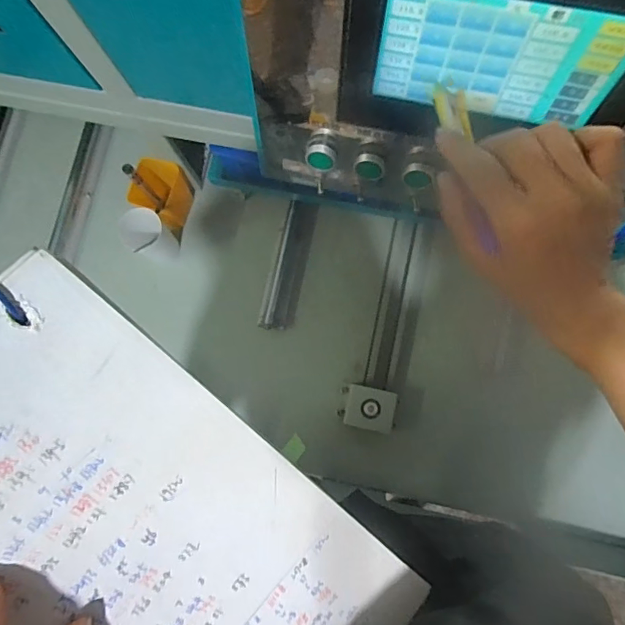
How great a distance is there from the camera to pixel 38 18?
1.362ft

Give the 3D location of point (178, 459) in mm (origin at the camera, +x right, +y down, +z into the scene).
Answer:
(-58, 63, 201)

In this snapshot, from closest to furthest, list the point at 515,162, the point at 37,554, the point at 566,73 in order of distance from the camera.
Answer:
the point at 37,554 → the point at 515,162 → the point at 566,73

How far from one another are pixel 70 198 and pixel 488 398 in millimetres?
740

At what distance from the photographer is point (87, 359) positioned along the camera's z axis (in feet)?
0.56

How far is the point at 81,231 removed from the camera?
2.509ft

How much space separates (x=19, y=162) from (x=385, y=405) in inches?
31.06

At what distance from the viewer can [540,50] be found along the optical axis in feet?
0.94

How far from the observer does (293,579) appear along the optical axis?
0.24 metres

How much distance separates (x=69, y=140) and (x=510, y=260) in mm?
949

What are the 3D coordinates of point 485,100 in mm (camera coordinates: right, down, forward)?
(123, -151, 329)

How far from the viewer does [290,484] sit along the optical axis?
0.23 m

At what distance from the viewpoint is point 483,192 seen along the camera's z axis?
265mm

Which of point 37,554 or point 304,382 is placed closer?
point 37,554

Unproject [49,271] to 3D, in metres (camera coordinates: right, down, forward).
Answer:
(-0.089, -0.014, 0.158)

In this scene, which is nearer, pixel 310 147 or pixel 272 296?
pixel 310 147

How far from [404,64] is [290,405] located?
0.51 meters

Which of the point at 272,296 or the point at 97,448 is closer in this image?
the point at 97,448

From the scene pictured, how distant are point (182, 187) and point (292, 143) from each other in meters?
0.37

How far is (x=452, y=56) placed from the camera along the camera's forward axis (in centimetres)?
30.5

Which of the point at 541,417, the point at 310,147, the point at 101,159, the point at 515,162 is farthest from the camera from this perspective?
the point at 101,159

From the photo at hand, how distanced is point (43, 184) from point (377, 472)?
80.2 centimetres

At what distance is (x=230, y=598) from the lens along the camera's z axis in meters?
0.23
